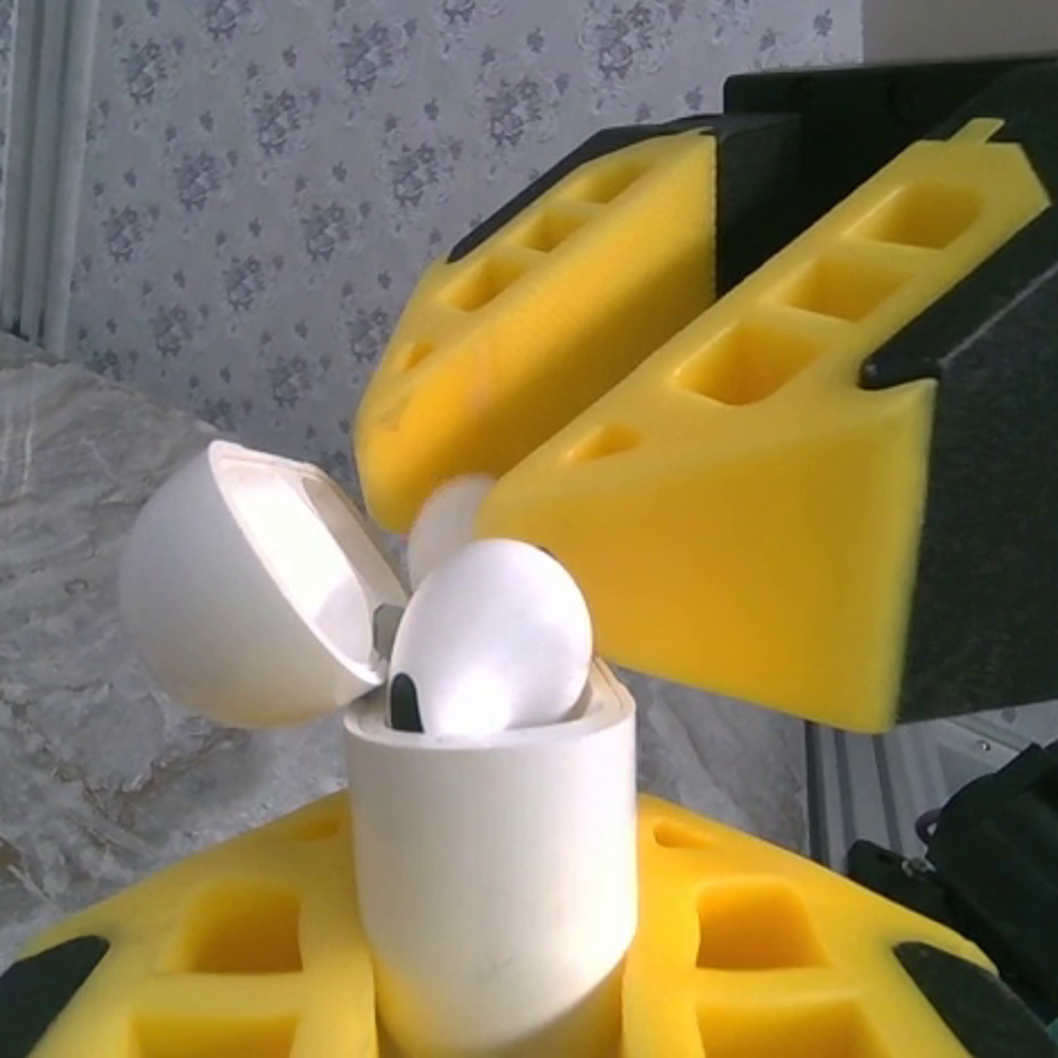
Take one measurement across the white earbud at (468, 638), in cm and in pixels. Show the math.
Actual span: about 1.4 cm
Edge pixels: (396, 638), (591, 638)
Span in the image = 591 - 396 = 195 px
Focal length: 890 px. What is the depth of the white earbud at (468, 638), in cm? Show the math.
Depth = focal length * actual span / span in the image = 890 * 1.4 / 195 = 6.4 cm
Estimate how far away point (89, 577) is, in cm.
50.7
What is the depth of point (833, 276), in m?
0.08
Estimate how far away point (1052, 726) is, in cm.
61.3
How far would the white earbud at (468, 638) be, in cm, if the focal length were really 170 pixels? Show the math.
Depth = focal length * actual span / span in the image = 170 * 1.4 / 195 = 1.2 cm
